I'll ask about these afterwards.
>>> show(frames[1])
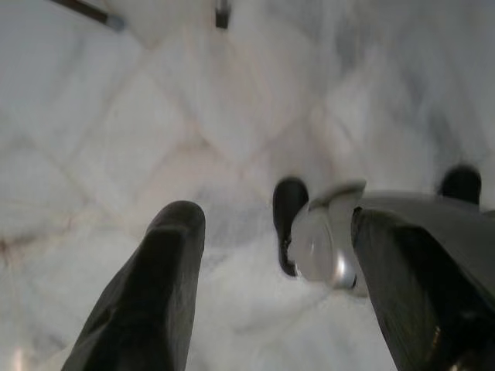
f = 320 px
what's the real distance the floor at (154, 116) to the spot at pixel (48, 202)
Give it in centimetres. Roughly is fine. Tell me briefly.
About 29 centimetres.

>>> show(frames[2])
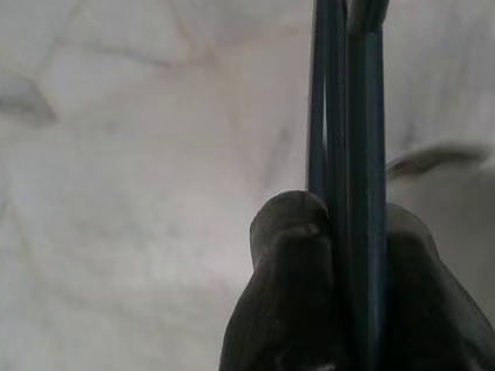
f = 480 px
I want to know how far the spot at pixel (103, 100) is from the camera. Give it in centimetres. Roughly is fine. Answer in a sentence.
I'd say 66 centimetres.

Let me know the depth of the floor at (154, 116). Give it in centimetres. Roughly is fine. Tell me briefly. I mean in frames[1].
61 centimetres, roughly.

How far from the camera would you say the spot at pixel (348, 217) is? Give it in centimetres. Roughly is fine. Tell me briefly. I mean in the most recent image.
Roughly 7 centimetres.

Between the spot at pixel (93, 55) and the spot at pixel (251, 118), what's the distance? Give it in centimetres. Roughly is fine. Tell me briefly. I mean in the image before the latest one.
Around 33 centimetres.

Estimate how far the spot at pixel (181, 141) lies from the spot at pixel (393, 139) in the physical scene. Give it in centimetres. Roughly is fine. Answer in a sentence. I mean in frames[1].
I get 42 centimetres.

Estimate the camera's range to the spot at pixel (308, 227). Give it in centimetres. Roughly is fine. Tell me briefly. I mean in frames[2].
Depth: 8 centimetres.

